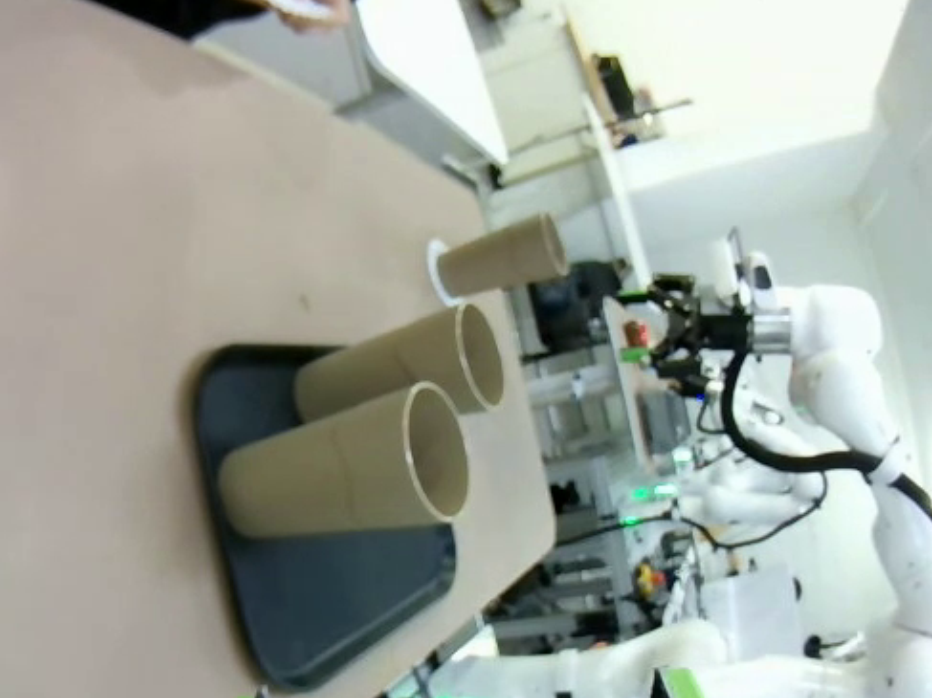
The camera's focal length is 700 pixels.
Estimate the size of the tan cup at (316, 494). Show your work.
True size ≈ 16.7 cm
Endpoints: (233, 525), (463, 441)
Size in the image = sqrt((463 - 233)^2 + (525 - 441)^2) = 245 px
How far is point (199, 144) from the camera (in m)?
0.52
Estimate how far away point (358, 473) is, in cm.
40.0
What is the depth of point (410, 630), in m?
0.65
